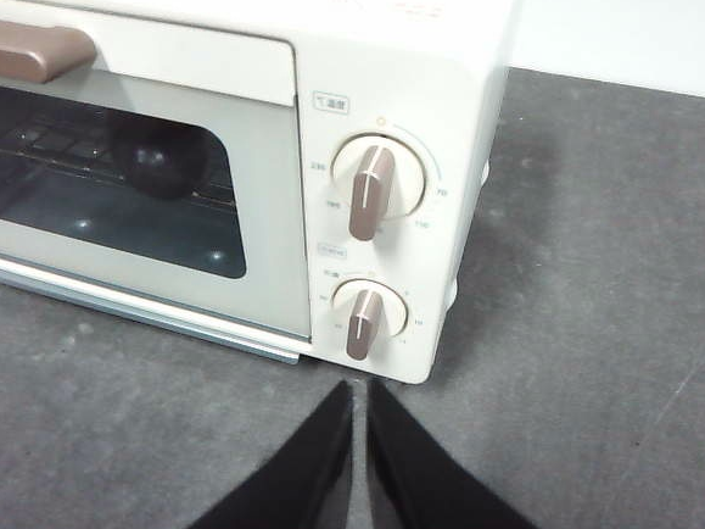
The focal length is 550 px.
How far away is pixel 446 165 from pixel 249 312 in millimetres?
152

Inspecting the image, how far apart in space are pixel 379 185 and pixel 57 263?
23.6cm

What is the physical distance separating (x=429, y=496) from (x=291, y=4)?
0.543ft

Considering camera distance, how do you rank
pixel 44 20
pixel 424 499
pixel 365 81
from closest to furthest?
pixel 424 499 → pixel 365 81 → pixel 44 20

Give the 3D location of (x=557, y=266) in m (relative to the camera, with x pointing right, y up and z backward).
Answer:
(0.148, -0.001, -0.397)

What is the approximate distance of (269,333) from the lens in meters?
0.306

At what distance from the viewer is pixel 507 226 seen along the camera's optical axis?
16.88 inches

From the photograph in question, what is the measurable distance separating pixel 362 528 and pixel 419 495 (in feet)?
0.691

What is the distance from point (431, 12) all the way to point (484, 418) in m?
0.216

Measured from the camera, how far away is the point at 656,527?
10.49 inches

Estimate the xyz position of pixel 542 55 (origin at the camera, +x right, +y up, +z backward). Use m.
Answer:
(0.211, 0.232, -0.611)

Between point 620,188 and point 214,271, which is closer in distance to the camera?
point 214,271

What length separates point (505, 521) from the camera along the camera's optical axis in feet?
0.228

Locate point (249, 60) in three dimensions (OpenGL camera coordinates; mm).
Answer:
(-36, 71, -191)

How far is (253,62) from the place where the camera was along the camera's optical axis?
0.190 meters

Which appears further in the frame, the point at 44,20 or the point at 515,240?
the point at 515,240

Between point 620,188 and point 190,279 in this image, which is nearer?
point 190,279

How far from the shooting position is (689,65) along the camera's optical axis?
0.572 m

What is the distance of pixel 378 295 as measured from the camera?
9.70 inches

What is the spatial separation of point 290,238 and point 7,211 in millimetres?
188

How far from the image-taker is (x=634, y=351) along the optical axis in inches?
13.50

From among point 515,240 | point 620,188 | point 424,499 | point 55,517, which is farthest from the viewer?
point 620,188

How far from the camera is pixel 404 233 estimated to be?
0.221 meters
